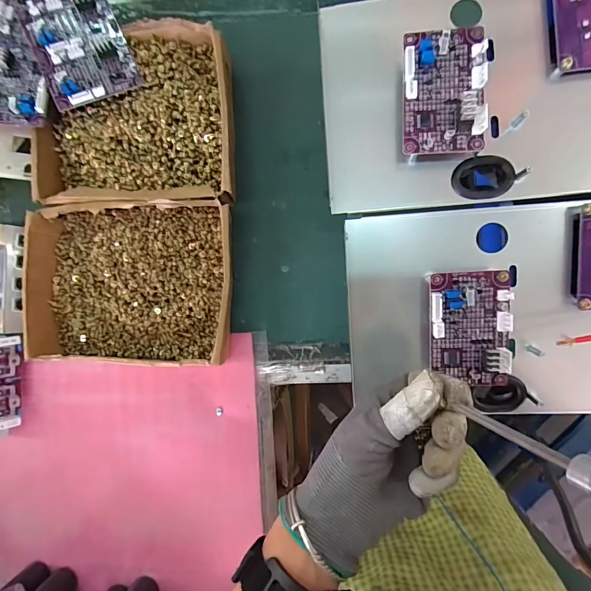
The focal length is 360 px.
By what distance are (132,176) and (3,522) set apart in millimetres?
477

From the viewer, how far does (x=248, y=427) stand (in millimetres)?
411

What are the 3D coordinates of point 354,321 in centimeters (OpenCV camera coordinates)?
(5.3, 2.4, 32.2)

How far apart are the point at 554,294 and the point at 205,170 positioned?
0.353 m

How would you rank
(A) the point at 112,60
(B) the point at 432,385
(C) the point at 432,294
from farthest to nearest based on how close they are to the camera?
(A) the point at 112,60 → (C) the point at 432,294 → (B) the point at 432,385

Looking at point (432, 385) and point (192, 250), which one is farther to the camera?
point (192, 250)

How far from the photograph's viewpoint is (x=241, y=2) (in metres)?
0.428

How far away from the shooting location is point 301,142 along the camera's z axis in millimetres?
410

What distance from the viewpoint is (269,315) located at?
0.410 metres

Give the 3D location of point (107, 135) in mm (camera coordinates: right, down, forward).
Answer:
(-206, -176, 394)

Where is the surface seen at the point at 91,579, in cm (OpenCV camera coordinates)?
(-25.4, 35.3, 44.7)

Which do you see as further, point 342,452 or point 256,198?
point 256,198

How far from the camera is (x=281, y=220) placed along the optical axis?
1.369 feet

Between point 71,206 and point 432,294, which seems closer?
point 432,294

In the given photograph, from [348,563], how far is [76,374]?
15.00 inches

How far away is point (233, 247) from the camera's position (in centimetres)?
42.2

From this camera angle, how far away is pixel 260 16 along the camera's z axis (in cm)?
41.9

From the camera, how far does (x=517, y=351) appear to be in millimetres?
305

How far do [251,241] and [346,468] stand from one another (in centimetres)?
27.7

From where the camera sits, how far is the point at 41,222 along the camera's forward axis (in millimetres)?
405

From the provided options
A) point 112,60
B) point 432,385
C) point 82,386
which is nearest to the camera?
point 432,385

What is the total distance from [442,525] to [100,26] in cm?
70.7

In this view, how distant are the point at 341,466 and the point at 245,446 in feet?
0.747
